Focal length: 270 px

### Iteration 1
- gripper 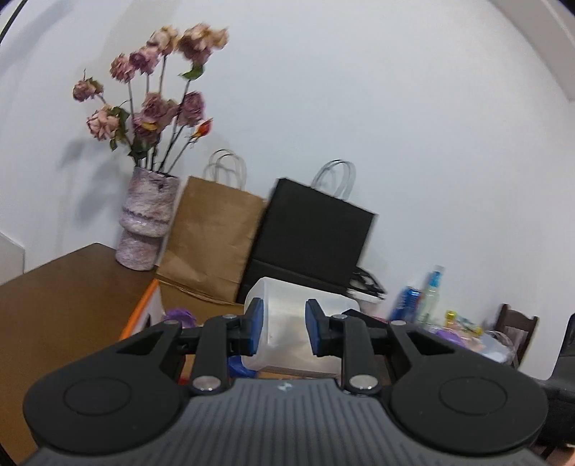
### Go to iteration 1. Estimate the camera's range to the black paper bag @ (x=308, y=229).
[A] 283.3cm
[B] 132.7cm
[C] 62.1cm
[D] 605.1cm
C


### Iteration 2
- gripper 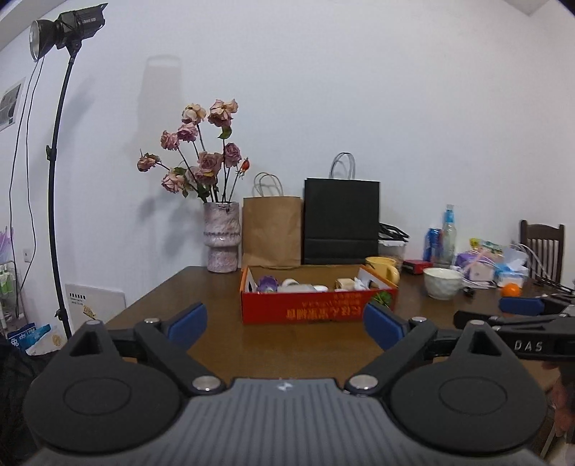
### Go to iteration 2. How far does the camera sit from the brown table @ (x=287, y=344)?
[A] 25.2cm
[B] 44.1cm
B

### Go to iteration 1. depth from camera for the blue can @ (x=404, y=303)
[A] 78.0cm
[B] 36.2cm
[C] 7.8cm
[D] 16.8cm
A

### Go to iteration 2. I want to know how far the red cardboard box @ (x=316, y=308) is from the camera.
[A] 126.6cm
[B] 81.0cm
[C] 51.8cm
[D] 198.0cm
C

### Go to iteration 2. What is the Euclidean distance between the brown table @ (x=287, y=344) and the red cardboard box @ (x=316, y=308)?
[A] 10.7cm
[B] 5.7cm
A

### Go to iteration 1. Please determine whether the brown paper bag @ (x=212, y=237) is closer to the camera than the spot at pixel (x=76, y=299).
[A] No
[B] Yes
A

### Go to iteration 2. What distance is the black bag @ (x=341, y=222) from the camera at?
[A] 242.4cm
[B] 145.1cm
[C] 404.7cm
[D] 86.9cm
D

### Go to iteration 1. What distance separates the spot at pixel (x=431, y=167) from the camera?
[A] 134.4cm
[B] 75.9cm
B

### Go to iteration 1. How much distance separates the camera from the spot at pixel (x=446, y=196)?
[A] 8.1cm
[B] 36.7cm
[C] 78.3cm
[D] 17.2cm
C

